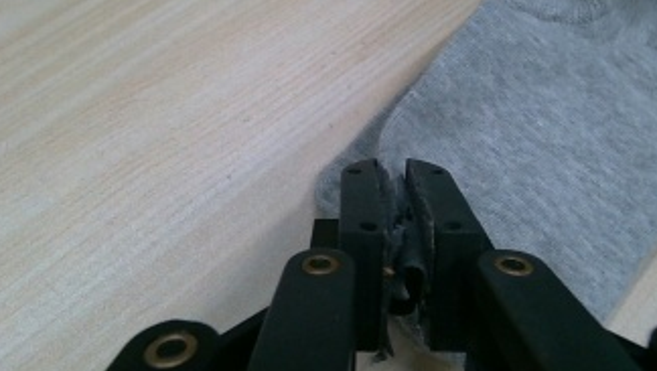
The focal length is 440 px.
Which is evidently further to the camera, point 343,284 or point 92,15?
point 92,15

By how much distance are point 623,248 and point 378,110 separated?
78 mm

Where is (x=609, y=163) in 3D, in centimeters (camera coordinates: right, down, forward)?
(7.8, -0.6, 11.7)

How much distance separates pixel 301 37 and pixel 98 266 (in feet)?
0.305

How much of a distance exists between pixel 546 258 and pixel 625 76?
0.081 m

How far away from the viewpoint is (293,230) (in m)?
0.122

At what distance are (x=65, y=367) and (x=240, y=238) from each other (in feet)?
0.159

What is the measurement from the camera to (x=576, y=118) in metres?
0.125

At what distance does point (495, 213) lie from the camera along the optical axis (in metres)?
0.104

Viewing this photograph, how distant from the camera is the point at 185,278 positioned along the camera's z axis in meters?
0.115

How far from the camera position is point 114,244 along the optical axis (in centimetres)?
11.8

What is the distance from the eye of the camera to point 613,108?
0.426ft

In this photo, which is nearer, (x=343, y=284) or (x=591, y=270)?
(x=343, y=284)

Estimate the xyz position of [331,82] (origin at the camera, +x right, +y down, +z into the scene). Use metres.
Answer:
(0.001, -0.034, 0.143)

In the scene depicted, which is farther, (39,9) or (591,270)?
(39,9)

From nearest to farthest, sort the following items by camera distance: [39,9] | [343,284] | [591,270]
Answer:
[343,284]
[591,270]
[39,9]

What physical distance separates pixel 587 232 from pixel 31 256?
13.8cm

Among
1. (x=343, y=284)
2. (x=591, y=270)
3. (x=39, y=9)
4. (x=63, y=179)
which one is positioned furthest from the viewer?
(x=39, y=9)

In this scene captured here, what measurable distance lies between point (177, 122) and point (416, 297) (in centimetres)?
8.9

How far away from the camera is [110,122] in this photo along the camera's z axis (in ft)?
0.435

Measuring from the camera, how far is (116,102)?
135mm

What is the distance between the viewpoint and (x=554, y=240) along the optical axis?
101 mm

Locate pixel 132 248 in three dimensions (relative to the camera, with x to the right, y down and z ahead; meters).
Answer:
(-0.051, 0.016, 0.118)
